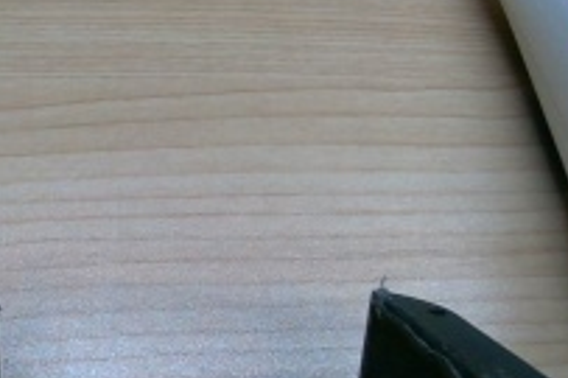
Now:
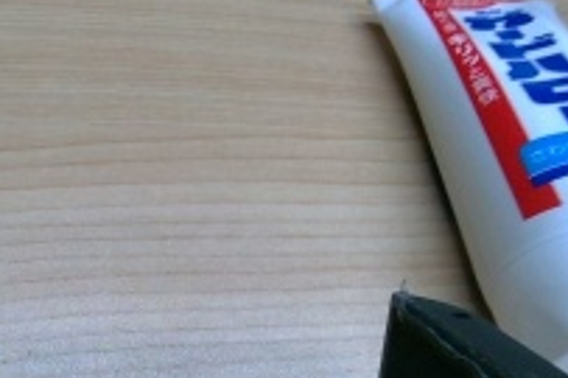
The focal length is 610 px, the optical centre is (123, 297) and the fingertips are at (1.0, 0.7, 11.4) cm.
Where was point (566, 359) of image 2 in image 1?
out of view
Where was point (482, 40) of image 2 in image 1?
out of view
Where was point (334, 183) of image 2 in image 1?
[404, 145]
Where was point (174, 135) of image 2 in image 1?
[202, 90]
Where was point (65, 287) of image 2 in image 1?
[57, 277]
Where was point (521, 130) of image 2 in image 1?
out of view
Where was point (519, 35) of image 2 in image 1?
out of view
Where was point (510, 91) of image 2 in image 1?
out of view
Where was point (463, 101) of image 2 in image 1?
out of view
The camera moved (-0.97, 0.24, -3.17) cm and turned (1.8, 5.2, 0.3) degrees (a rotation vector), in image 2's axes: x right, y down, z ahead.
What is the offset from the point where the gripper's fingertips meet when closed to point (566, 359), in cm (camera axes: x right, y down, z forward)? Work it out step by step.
Same point in image 1: out of view, so can't triangulate
Estimated depth ≈ 12.2 cm
Right of the camera ≈ 9.0 cm
Down from the camera ≈ 1.3 cm
From the fingertips = (right, down, depth) - fingertips = (9.0, 1.3, 12.2) - (1.0, 0.7, 11.4) = (8.0, 0.6, 0.8) cm
Would closing now pinch that exact spot? no
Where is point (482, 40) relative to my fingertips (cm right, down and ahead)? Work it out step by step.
Same point in image 1: out of view, so can't triangulate
Estimated depth ≈ 17.8 cm
Right of the camera ≈ 10.6 cm
Down from the camera ≈ -7.6 cm
From the fingertips = (right, down, depth) - fingertips = (10.6, -7.6, 17.8) - (1.0, 0.7, 11.4) = (9.6, -8.3, 6.4) cm
Would closing now pinch that exact spot? no
